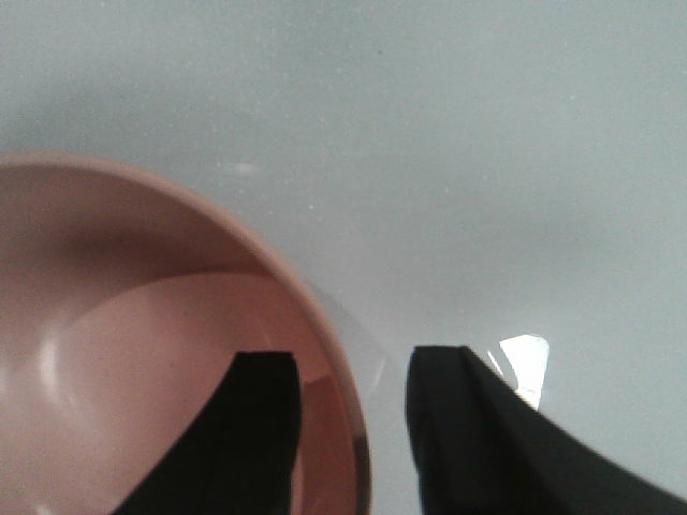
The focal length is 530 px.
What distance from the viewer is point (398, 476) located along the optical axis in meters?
0.170

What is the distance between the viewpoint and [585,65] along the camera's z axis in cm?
14.8

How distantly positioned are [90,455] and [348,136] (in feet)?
0.392

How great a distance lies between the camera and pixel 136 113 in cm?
16.3

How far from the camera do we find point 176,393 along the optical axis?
16.0cm

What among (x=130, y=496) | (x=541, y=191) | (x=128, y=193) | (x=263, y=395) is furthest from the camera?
(x=541, y=191)

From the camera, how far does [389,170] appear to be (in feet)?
0.520

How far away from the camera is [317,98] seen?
15.9 centimetres

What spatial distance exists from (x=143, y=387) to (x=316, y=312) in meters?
0.056

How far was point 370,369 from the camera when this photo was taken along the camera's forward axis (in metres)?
0.166

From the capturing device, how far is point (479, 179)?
0.508 ft

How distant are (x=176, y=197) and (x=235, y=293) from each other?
0.036 meters

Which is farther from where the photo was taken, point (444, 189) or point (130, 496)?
point (444, 189)

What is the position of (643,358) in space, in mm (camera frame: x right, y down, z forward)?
(89, 33, 157)

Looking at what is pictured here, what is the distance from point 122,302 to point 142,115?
5.7cm

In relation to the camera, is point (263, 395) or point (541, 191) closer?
point (263, 395)

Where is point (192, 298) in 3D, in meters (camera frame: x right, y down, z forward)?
(-0.044, 0.016, 0.159)

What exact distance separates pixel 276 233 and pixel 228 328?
0.032 metres

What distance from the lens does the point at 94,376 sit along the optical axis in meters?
0.158

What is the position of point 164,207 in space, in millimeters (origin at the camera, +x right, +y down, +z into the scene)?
(-44, -9, 132)

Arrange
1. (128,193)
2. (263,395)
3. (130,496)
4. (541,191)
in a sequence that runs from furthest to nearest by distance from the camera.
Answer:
(541,191)
(128,193)
(263,395)
(130,496)

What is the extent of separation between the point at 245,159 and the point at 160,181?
0.035 metres

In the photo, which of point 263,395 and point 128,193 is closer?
point 263,395
